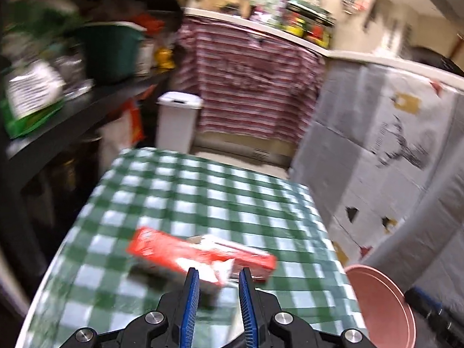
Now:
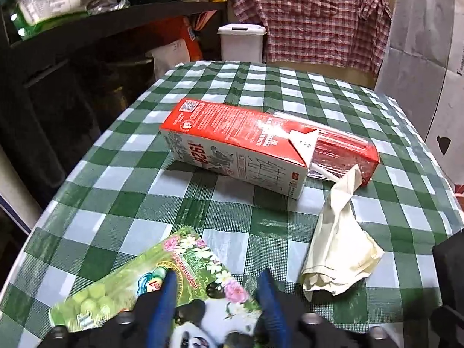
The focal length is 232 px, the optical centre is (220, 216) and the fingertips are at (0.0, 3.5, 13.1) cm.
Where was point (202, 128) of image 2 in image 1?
[158, 255]
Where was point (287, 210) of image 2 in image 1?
[210, 305]
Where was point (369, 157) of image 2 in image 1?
[267, 266]
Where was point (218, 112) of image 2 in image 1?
[168, 243]
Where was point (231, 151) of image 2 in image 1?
[176, 273]
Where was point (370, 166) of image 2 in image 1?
[268, 271]
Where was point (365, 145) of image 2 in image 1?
[265, 257]
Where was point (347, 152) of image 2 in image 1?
[252, 264]
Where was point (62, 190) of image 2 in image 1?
[49, 281]
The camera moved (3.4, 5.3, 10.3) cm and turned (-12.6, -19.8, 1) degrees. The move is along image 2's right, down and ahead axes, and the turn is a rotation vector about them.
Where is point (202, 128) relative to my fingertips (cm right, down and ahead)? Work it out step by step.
Same point in image 1: (158, 255)
Lens distortion: too large to triangulate
Depth ≈ 16.4 cm
Right of the camera ≈ -1.3 cm
Down from the camera ≈ -6.6 cm
From the fingertips = (right, down, depth) - fingertips = (-1.3, -6.6, 16.4) - (0.0, 3.5, 13.1) = (-1.3, -10.1, 3.3) cm
Between the fingers? no
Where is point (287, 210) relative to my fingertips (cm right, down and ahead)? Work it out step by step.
Same point in image 1: (210, 305)
Lens distortion: too large to triangulate
Depth ≈ 17.4 cm
Right of the camera ≈ 5.2 cm
Down from the camera ≈ -0.4 cm
From the fingertips = (right, down, depth) - fingertips = (5.2, -0.4, 17.4) - (0.0, 3.5, 13.1) = (5.2, -3.9, 4.3) cm
Between the fingers? no
